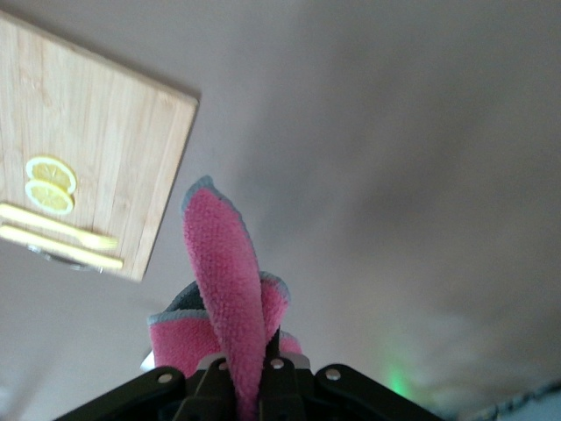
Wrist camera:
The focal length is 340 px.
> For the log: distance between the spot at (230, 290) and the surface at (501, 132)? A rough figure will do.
Roughly 37 cm.
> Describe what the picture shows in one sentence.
A black gripper holds a pink cloth with grey edging above a grey surface, near a wooden board with two lemon slices and pale yellow-handled utensils on it.
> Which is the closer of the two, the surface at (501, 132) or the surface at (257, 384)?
The surface at (257, 384) is closer to the camera.
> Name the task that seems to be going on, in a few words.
Wiping a surface with a cloth
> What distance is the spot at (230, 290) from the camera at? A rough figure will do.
Maybe 12 cm.
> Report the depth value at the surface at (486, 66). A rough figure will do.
I'd estimate 32 cm.
